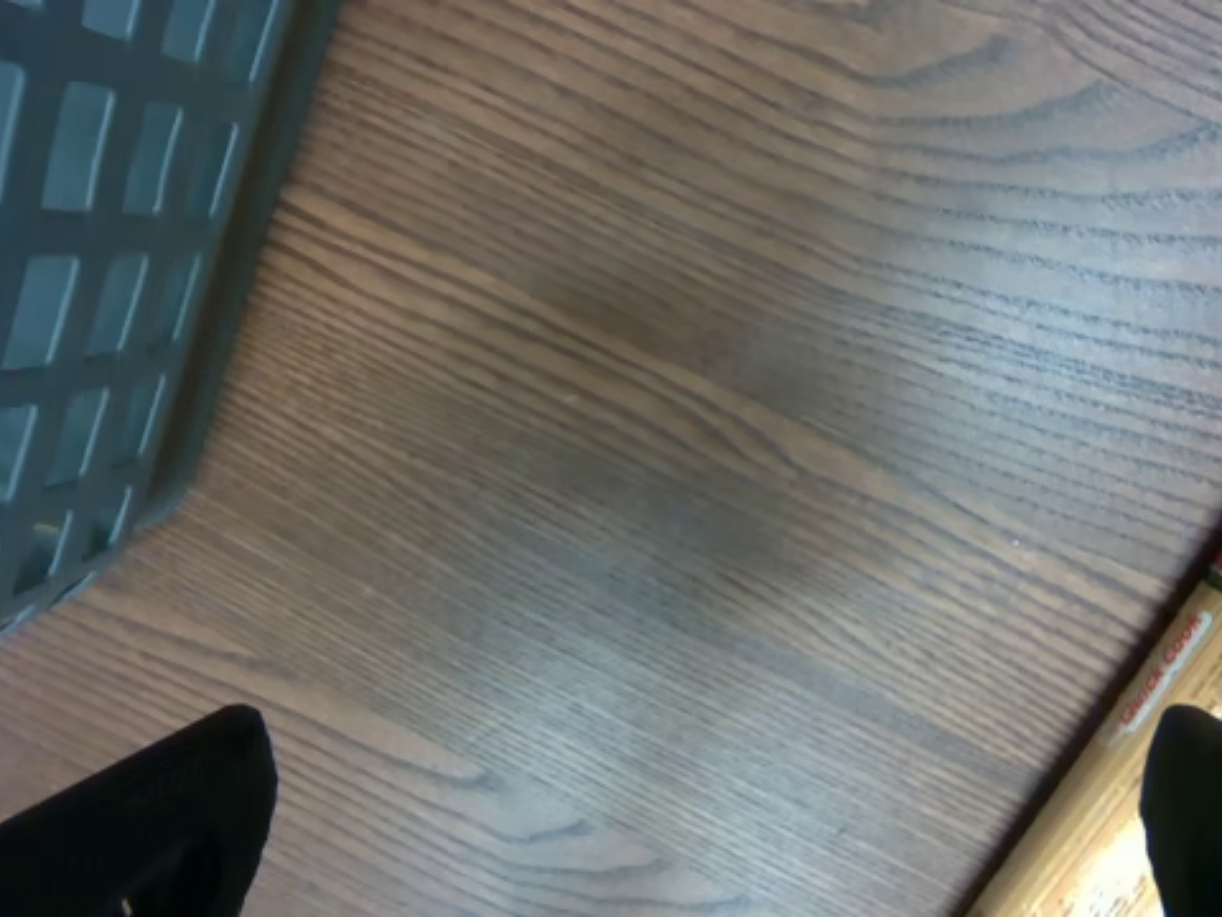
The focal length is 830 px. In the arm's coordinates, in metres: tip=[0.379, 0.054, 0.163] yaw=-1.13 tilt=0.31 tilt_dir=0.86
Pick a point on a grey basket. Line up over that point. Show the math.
Grey basket: pixel (90, 118)
Where the gripper would land: (762, 474)
Error right in the picture: about -0.132 m
Error up in the picture: about 0.088 m
Picture right, in the arm's axes = (cos(yaw), sin(yaw)) = (cos(-1.13), sin(-1.13)) = (0.427, -0.904)
Picture up, in the arm's axes = (-sin(yaw), cos(yaw)) = (0.904, 0.427)
Move = error right * picture right + error up * picture up = -0.132 * (0.427, -0.904) + 0.088 * (0.904, 0.427) = (0.023, 0.157) m
Goal = tip + move = (0.379, 0.054) + (0.023, 0.157) = (0.402, 0.211) m
Length of the move = sqrt(0.023^2 + 0.157^2) = 0.159 m
Lined up before moving (within 0.02 m)? 0.159 >= 0.02, so no
